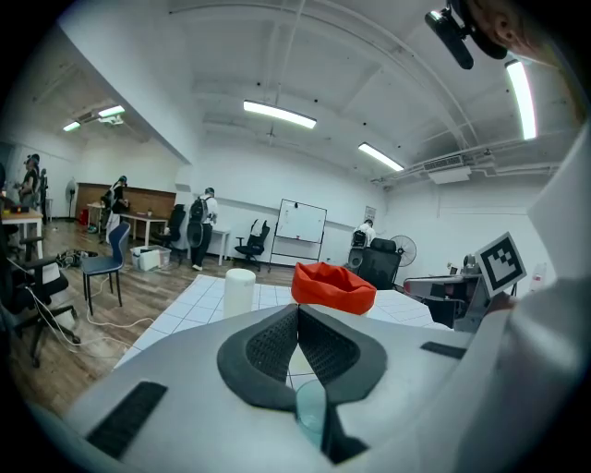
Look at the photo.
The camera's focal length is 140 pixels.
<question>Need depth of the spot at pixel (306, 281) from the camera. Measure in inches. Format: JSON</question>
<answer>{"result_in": 9.5}</answer>
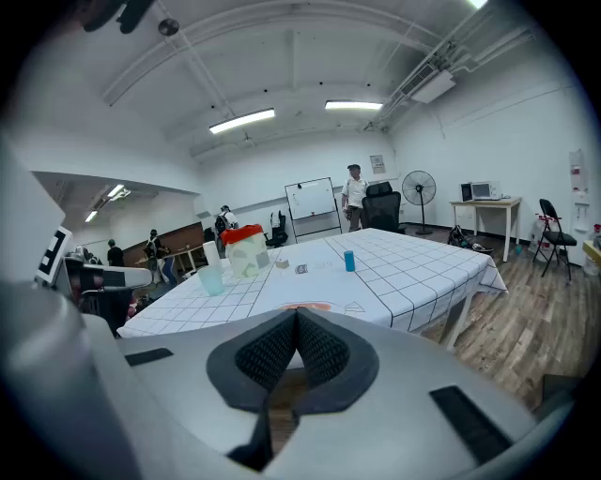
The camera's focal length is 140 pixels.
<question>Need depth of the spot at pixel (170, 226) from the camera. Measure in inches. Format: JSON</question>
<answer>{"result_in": 138.4}</answer>
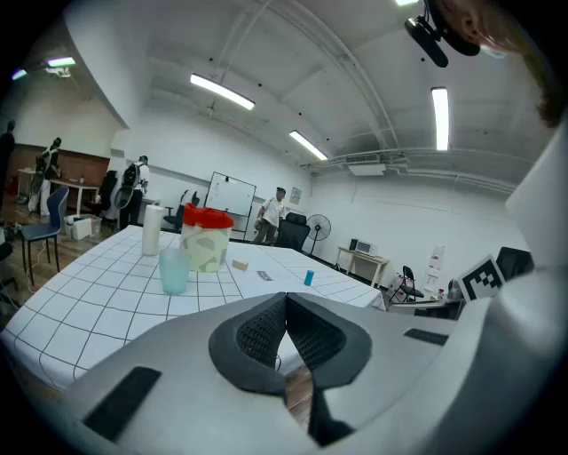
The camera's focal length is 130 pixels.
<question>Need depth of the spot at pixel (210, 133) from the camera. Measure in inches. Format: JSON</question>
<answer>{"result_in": 106.5}</answer>
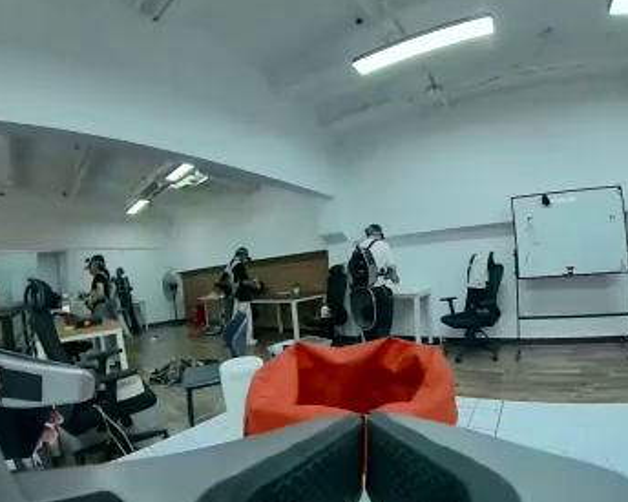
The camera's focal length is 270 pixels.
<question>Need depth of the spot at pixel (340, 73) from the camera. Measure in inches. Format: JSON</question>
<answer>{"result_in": 115.2}</answer>
